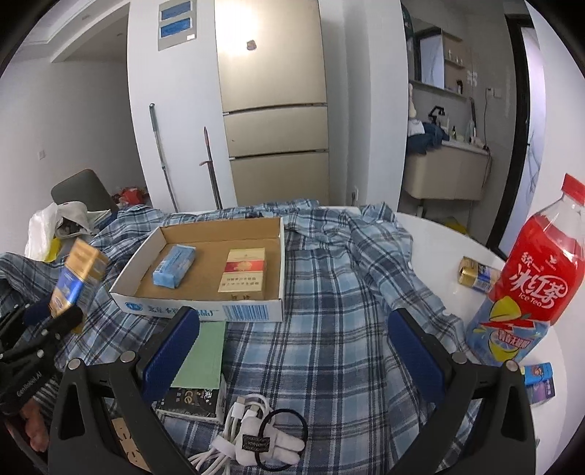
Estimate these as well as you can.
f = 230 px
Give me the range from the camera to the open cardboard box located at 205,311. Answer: 23.4cm
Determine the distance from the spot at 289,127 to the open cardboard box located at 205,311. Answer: 101.6cm
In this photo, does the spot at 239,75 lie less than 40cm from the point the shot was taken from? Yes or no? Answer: No
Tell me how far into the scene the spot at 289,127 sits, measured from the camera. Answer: 100.7cm
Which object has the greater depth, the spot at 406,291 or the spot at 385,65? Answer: The spot at 385,65
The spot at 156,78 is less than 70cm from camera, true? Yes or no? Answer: No
